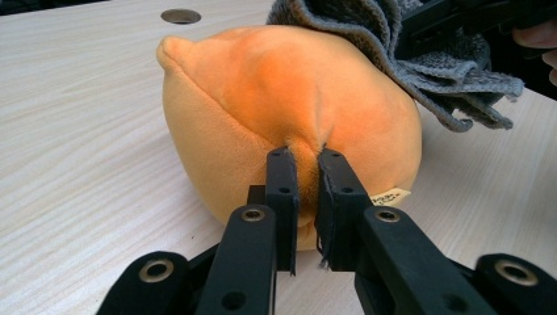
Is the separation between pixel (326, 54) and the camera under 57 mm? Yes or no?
No

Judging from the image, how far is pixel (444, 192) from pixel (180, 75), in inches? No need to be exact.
Looks like 8 in.

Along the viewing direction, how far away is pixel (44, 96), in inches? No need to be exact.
Looks like 9 in.

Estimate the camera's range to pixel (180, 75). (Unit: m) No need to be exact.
0.11 m from the camera.

